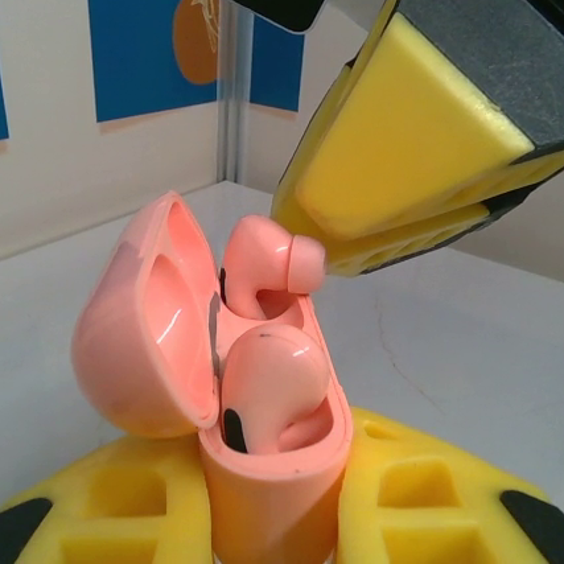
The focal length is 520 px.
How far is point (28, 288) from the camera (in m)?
0.545
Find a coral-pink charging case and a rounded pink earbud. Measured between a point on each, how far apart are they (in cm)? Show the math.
Coral-pink charging case: at (144, 362), depth ≈ 6.0 cm
Rounded pink earbud: at (276, 373), depth ≈ 6.8 cm
Gap in the image plane ≈ 1.6 cm
Depth gap = 6.8 - 6.0 = 0.8 cm
Straight-line distance = √(gap in the image plane² + depth gap²) = √(1.6² + 0.8²) = 1.8 cm
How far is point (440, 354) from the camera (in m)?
0.487
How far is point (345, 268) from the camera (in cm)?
12.7
